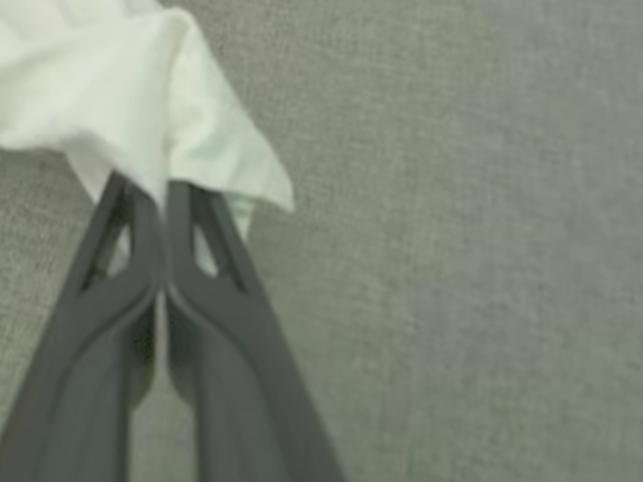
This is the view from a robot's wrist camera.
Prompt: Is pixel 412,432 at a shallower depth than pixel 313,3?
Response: yep

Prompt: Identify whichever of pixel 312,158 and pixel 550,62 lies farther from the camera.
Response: pixel 550,62

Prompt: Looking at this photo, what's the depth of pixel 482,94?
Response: 23.2 cm

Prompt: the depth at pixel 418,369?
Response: 19.1 cm

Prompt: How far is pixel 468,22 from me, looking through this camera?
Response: 24.3 cm

